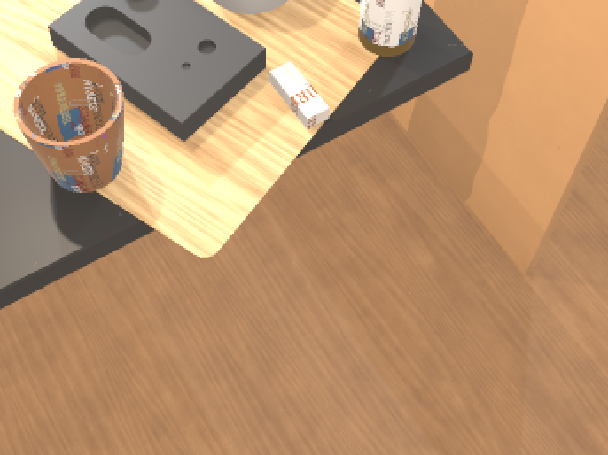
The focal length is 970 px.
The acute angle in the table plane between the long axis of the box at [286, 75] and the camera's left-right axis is 57 degrees.
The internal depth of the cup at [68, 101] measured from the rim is 9 cm.
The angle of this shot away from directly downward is 29 degrees.
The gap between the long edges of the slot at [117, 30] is 4 cm.
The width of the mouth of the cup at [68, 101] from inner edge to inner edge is 8 cm.
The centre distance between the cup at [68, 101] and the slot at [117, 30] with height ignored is 13 cm.
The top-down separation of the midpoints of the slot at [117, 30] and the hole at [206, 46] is 9 cm.
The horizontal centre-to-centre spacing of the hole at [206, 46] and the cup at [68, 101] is 15 cm.
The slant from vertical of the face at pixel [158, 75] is 90 degrees.
